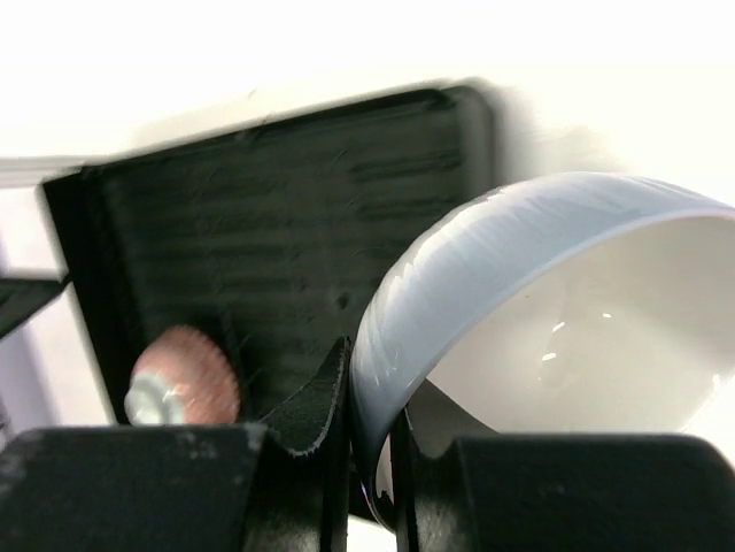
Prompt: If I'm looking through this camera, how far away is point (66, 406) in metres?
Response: 0.747 m

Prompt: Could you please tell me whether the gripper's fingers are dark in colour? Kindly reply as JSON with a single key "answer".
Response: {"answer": "yes"}

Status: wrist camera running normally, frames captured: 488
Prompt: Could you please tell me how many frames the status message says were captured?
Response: The status message says that 488 frames were captured.

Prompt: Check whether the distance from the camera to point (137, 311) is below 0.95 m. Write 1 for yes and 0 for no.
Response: 1

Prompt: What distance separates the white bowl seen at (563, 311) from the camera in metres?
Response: 0.160 m

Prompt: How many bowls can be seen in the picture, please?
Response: Just one bowl.

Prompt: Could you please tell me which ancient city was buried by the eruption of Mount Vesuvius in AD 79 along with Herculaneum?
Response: The city of Pompeii was buried along with Herculaneum by that eruption.

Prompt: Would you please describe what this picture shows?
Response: A dark gripper is holding a white bowl by its rim above a pale surface, with a dark ridged tray or rack behind it that has a pinkish and pale rounded object at its lower left.

